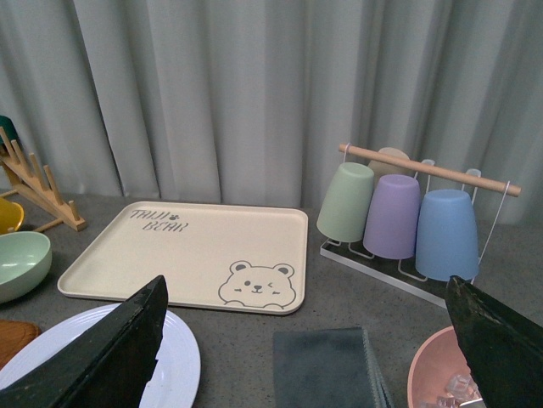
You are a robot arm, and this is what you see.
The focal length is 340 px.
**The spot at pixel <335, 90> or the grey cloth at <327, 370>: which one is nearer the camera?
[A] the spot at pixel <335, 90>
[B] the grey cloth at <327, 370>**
B

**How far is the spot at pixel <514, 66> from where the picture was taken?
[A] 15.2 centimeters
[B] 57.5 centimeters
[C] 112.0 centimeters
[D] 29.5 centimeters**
B

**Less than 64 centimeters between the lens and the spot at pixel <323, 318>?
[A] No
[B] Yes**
B

